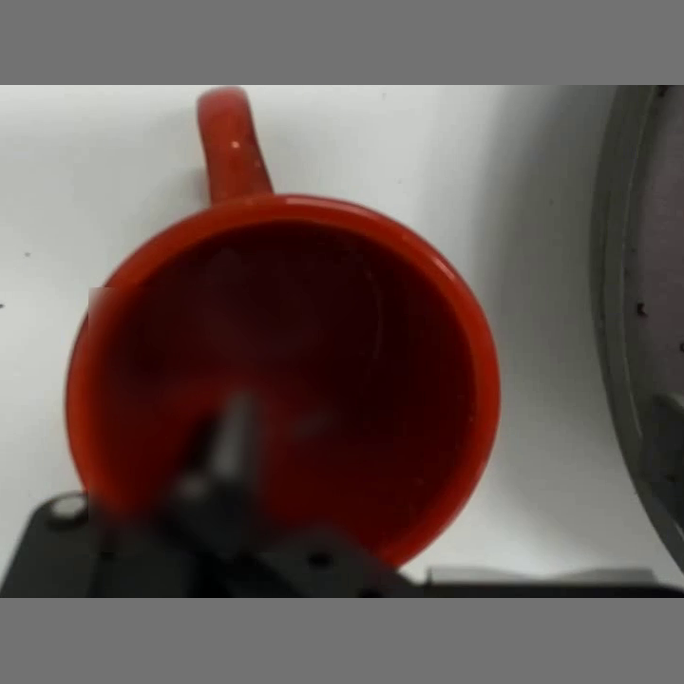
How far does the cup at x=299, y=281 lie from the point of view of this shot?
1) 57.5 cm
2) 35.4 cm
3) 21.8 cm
3) 21.8 cm
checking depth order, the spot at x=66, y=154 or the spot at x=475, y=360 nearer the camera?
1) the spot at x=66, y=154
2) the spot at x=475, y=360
2) the spot at x=475, y=360
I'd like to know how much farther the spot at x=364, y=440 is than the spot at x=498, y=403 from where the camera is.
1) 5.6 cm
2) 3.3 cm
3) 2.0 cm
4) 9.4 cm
1) 5.6 cm
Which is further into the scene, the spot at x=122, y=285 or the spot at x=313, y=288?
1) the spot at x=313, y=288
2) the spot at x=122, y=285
1) the spot at x=313, y=288
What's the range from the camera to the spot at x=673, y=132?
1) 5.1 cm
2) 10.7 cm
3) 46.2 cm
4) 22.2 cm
4) 22.2 cm
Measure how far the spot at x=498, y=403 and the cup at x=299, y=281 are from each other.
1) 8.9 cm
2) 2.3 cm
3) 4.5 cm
1) 8.9 cm
